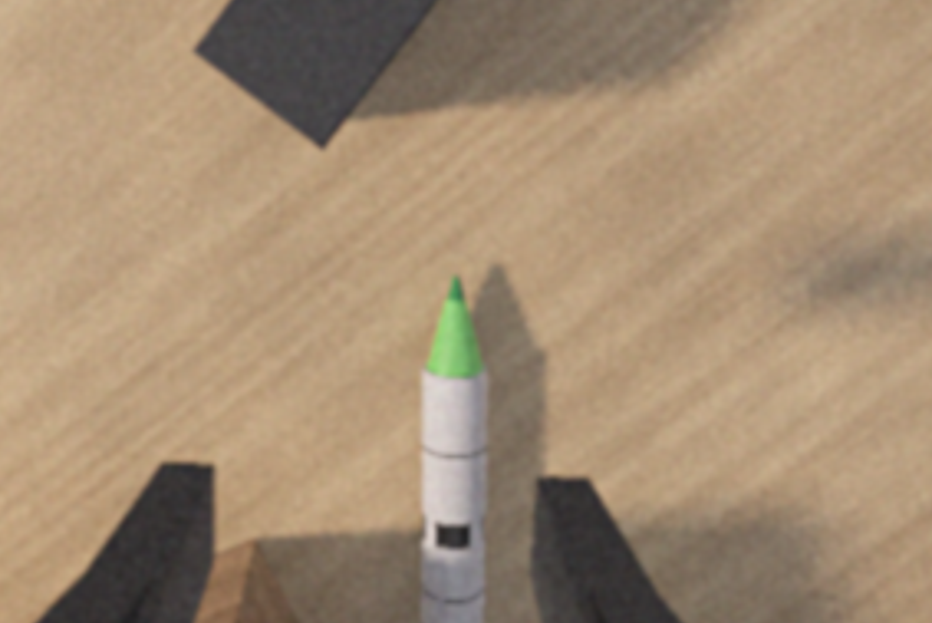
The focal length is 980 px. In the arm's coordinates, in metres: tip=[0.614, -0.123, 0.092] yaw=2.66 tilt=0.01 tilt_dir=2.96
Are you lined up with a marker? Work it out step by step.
Marker: pixel (452, 492)
Where the gripper would land: (376, 332)
Gap right in the image ≈ 0.018 m
Gap up in the image ≈ -0.030 m
Image right, in the arm's axes = (cos(yaw), sin(yaw)) = (cos(2.66), sin(2.66)) = (-0.886, 0.463)
Image up, in the arm's axes = (-sin(yaw), cos(yaw)) = (-0.463, -0.886)
Move = gap right × image right + gap up × image up = 0.018 × (-0.886, 0.463) + (-0.030) × (-0.463, -0.886) = (-0.002, 0.035) m
New position = tip + move = (0.614, -0.123) + (-0.002, 0.035) = (0.612, -0.088) m
Distance to move = √((-0.002)² + 0.035²) = 0.035 m
Lined up (within 0.02 m)? 0.035 ≥ 0.02, so no
